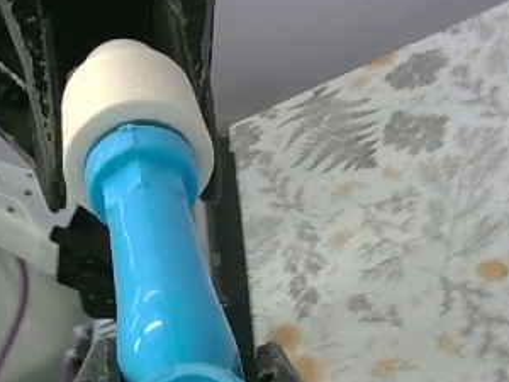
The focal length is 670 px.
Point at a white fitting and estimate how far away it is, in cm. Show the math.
Position in the image: (128, 82)
Opposite edges: (63, 128), (200, 109)
Apparent span = √((200 − 63)² + (128 − 109)²) = 138 px
Physical span ≈ 3.4 cm
Depth = focal length × physical span / apparent span = 670 × 3.4 / 138 = 16.5 cm
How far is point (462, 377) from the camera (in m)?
0.438
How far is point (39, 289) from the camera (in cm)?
72.6
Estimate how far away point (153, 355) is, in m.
0.115
